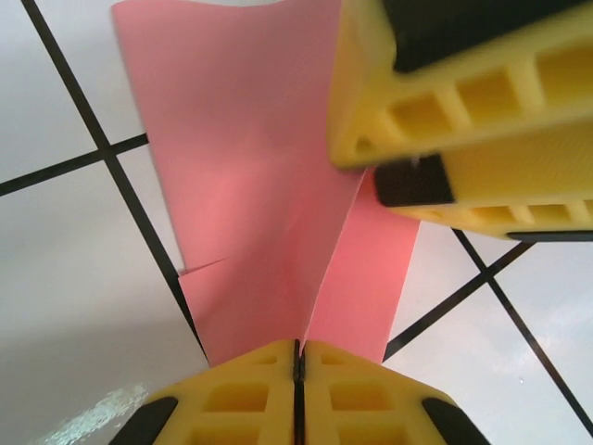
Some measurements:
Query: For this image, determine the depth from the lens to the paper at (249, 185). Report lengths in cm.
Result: 12.3
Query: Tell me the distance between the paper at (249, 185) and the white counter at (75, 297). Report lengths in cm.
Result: 6.1
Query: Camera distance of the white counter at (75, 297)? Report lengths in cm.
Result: 10.2
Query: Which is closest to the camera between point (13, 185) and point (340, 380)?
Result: point (340, 380)
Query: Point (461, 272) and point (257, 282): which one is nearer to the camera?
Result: point (257, 282)
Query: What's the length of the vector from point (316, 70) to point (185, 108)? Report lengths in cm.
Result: 5.4
